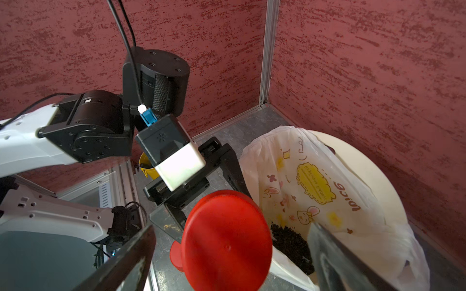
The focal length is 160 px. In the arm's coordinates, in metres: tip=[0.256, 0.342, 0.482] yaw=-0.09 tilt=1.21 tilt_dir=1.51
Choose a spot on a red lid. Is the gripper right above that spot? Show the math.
Red lid: pixel (227, 238)
Going straight down, the gripper lands at: (234, 245)
Error right in the image ≈ -0.004 m
Error up in the image ≈ 0.005 m
Image right, in the arm's axes = (cos(yaw), sin(yaw)) = (cos(-0.09), sin(-0.09)) = (0.996, -0.090)
Image up, in the arm's axes = (-sin(yaw), cos(yaw)) = (0.090, 0.996)
Move = error right × image right + error up × image up = -0.004 × (0.996, -0.090) + 0.005 × (0.090, 0.996) = (-0.004, 0.005) m
New position = tip + move = (0.256, 0.342) + (-0.004, 0.005) = (0.252, 0.347) m
Distance to move = √((-0.004)² + 0.005²) = 0.006 m
Lined up (within 0.02 m)? 0.006 < 0.02, so yes
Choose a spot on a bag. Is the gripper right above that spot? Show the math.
Bag: pixel (303, 188)
Going straight down, the gripper lands at: (234, 245)
Error right in the image ≈ 0.155 m
Error up in the image ≈ 0.169 m
Image right, in the arm's axes = (cos(yaw), sin(yaw)) = (cos(-0.09), sin(-0.09)) = (0.996, -0.090)
Image up, in the arm's axes = (-sin(yaw), cos(yaw)) = (0.090, 0.996)
Move = error right × image right + error up × image up = 0.155 × (0.996, -0.090) + 0.169 × (0.090, 0.996) = (0.170, 0.154) m
New position = tip + move = (0.256, 0.342) + (0.170, 0.154) = (0.426, 0.496) m
Distance to move = √(0.170² + 0.154²) = 0.229 m
Lined up (within 0.02 m)? 0.229 ≥ 0.02, so no
